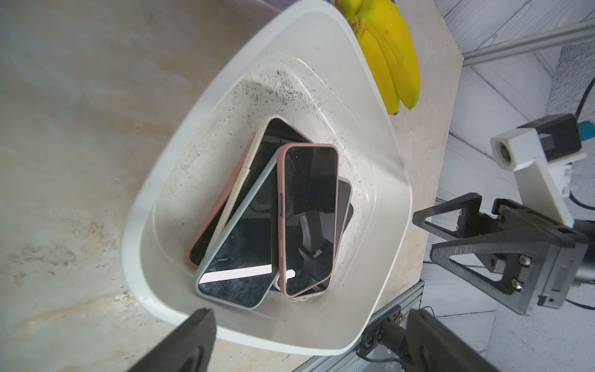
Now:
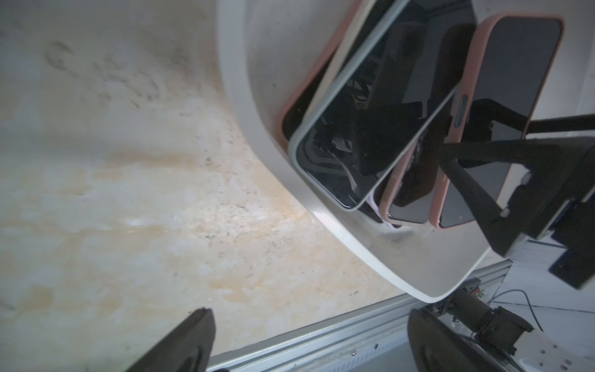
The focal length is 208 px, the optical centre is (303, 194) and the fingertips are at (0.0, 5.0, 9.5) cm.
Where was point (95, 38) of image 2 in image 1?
[14, 236]
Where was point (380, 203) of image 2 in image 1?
[280, 287]
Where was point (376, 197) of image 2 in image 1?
[278, 281]
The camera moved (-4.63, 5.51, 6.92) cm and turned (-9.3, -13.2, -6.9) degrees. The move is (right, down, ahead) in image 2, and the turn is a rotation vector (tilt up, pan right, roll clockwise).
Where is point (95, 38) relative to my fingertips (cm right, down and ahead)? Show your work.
Match in image 1: (14, 236)
Lens distortion: small, but non-square pixels can throw off triangulation
Estimated depth ≈ 10.9 cm
Right of the camera ≈ -10.9 cm
Down from the camera ≈ -7.7 cm
From the fingertips = (right, down, depth) - fingertips = (-10.9, -7.7, 10.9) - (0.0, 5.0, 9.5) = (-10.9, -12.7, 1.4) cm
Between the fingers? no
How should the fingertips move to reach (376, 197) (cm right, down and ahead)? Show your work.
Match in image 1: (278, 281)
Lens distortion: small
Corrected for the turn = (278, 281) rotated by (9.3, 13.2, 6.9) degrees = (318, 243)
Parallax in x = 318 - 376 = -58 px
Pixels from centre = 318 - 303 = 15 px
Depth = (focal length · move right - pixels from centre · move ahead) / parallax = (208 · (-4.63) - 15 · 6.92) / (-58) = (-963.04 - 103.8) / (-58) = -1066.84 / (-58) = 18.4 cm
Right of the camera = (x - centre x) · depth / focal length = (376 - 303) · 18.4 / 208 = 6.5 cm
Down from the camera = (y - centre y) · depth / focal length = (197 - 194) · 18.4 / 208 = 0.3 cm
From the fingertips = (right, down, depth) - fingertips = (6.5, 0.3, 18.4) - (0.0, 5.0, 9.5) = (6.5, -4.7, 8.9) cm
Between the fingers? no
